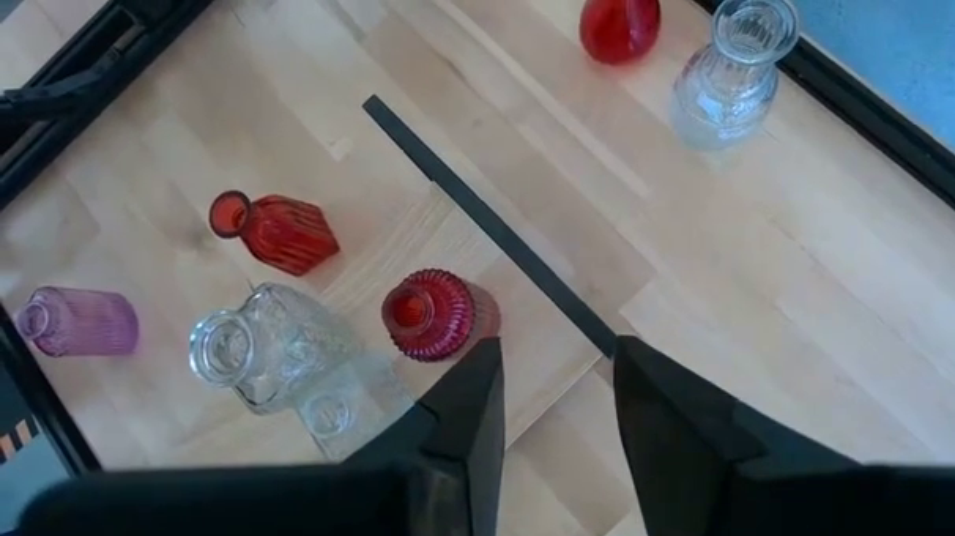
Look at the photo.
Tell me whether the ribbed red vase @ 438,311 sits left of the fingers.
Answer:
Yes.
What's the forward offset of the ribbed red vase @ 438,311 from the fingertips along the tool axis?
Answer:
About 0.174m.
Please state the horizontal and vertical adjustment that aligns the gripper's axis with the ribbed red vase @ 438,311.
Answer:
Left: 0.047m and down: 0.065m.
